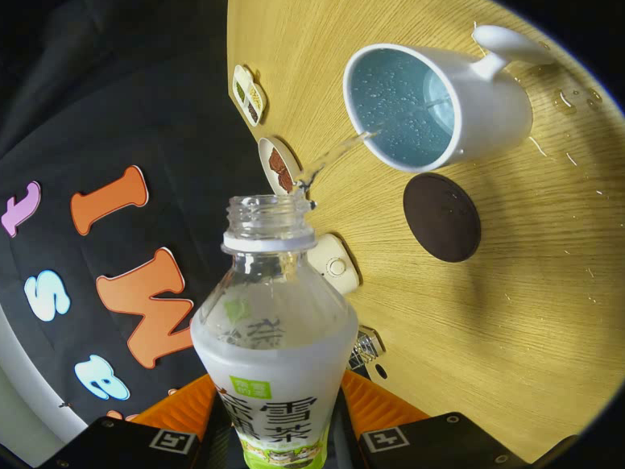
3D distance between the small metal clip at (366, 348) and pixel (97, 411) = 104.4 centimeters.
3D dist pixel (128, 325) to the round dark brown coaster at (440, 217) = 81.5 centimeters.
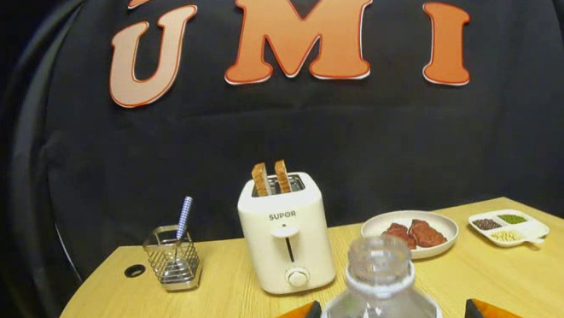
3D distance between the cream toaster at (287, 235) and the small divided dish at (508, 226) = 44.4 centimeters.
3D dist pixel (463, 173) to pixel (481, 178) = 7.3 centimeters.
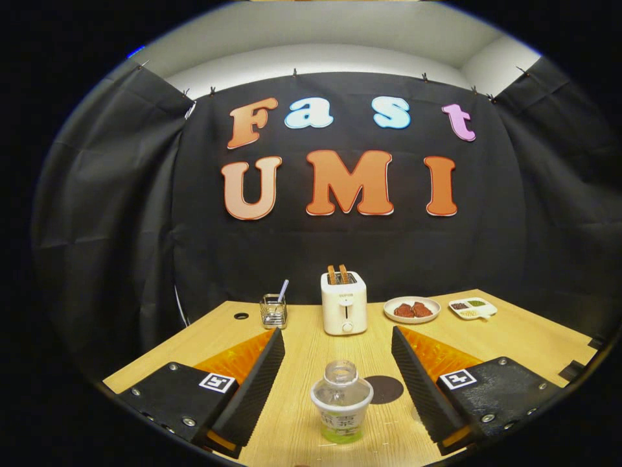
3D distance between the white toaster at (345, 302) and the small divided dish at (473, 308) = 43.7 centimeters.
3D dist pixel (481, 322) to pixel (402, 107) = 104.4 centimeters.
